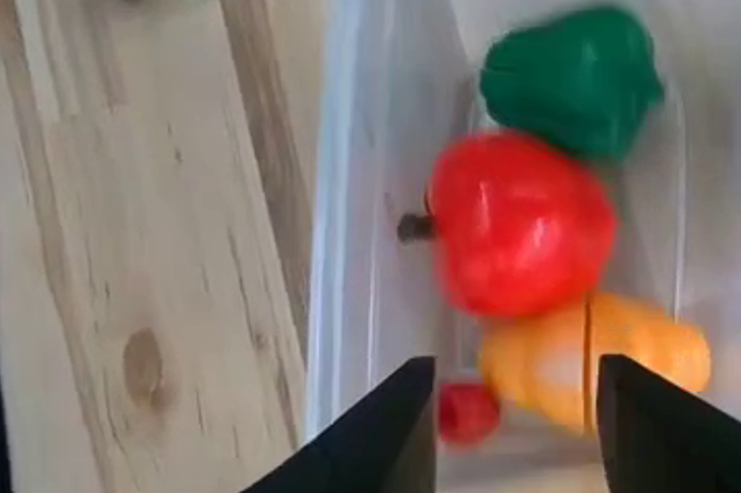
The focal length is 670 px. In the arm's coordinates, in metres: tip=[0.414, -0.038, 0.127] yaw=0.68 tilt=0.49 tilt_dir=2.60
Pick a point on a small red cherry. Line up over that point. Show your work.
Small red cherry: at (468, 409)
Where the gripper would land: (555, 360)
Offset right in the picture: about -0.028 m
Offset up in the picture: about -0.016 m
Picture right, in the arm's axes = (cos(yaw), sin(yaw)) = (cos(0.68), sin(0.68)) = (0.778, 0.629)
Picture up, in the arm's axes = (-sin(yaw), cos(yaw)) = (-0.629, 0.778)
Move = offset right * picture right + offset up * picture up = -0.028 * (0.778, 0.629) + (-0.016) * (-0.629, 0.778) = (-0.012, -0.030) m
New position = tip + move = (0.414, -0.038) + (-0.012, -0.030) = (0.402, -0.068) m
Length of the move = sqrt((-0.012)^2 + (-0.030)^2) = 0.032 m
Already lined up (within 0.02 m)? 0.032 >= 0.02, so no
